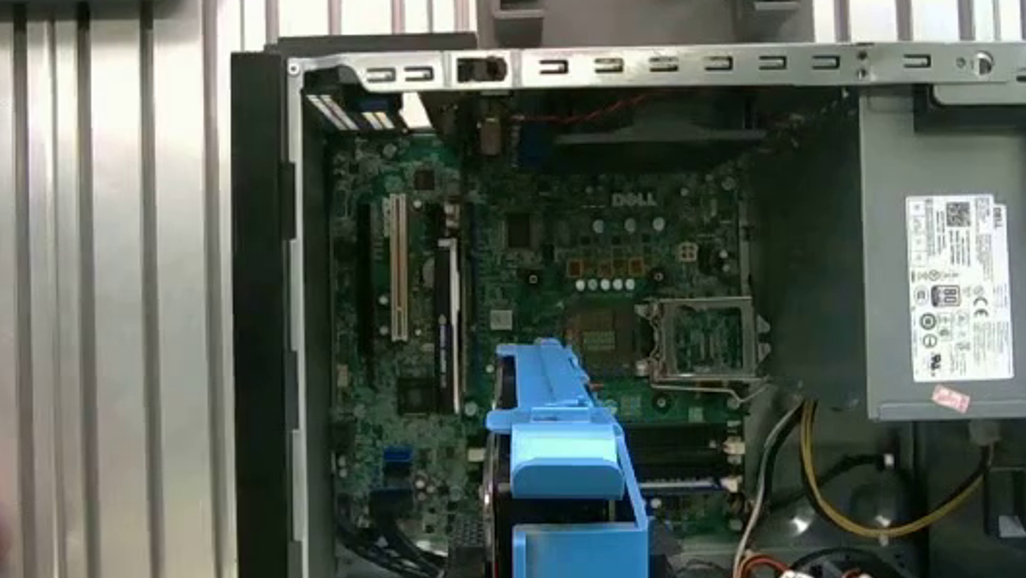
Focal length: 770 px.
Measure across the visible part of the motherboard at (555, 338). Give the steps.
Actual span ≈ 24.5 cm
Edge pixels: (335, 341), (758, 337)
Span in the image = √((758 − 335)² + (341 − 337)²) = 423 px
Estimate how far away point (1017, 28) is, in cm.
48.4
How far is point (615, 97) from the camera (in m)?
0.31
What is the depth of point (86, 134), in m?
0.48
